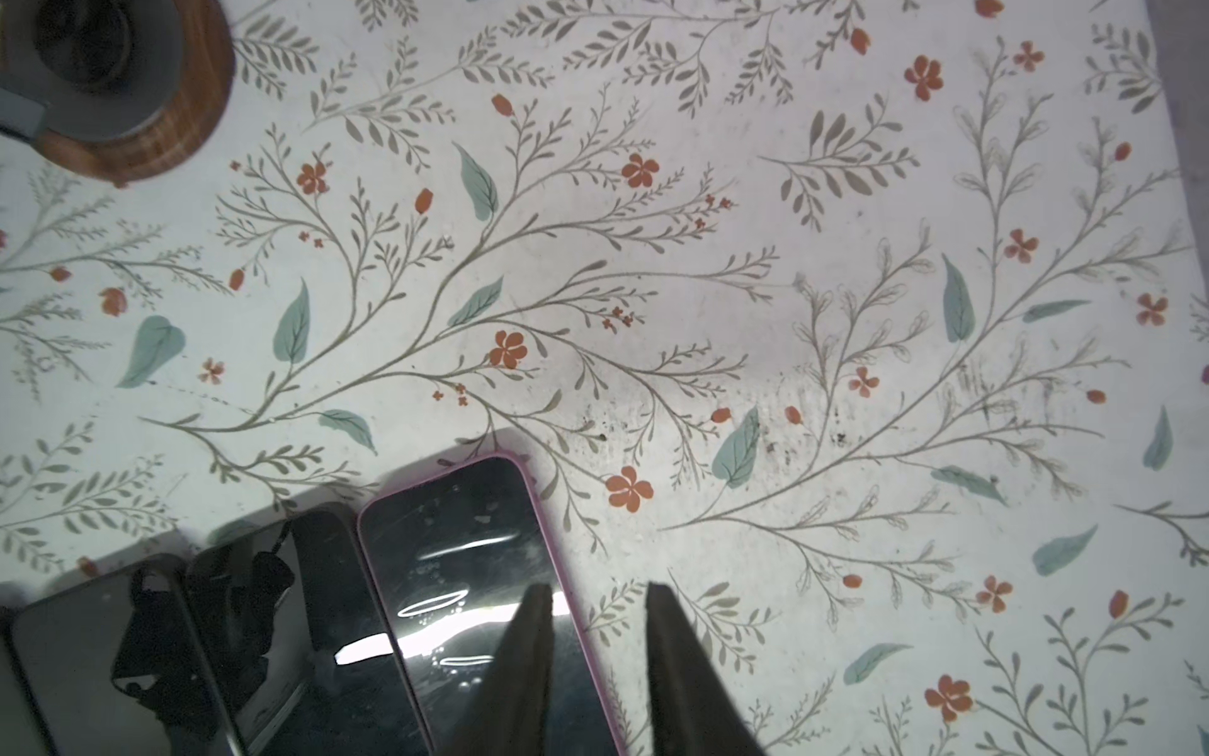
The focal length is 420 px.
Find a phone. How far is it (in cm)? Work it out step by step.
Position in the image: (279, 591)
Edge pixels: (218, 682), (386, 626)
Apparent span = sqrt((386 - 218)**2 + (682 - 626)**2) = 177 px
Real span ~ 7.2 cm
Distance from the camera = focal length * real span / apparent span = 420 * 7.2 / 177 = 17.1 cm
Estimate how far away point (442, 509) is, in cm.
16.9
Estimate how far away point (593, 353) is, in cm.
18.0
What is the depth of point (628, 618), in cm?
18.1
